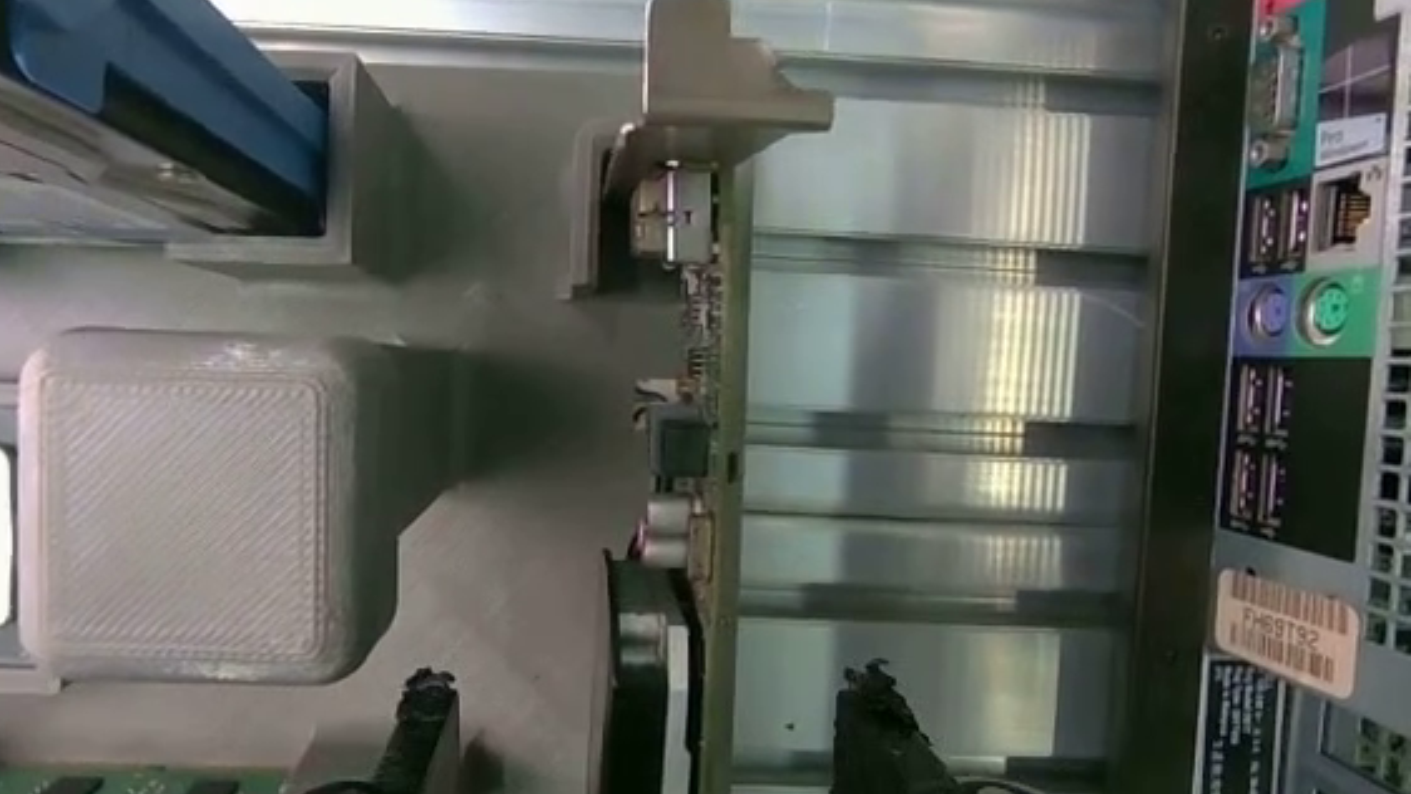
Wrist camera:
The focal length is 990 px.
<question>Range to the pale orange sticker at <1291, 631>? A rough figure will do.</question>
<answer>Around 19 cm.</answer>
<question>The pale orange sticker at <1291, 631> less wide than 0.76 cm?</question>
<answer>nope</answer>
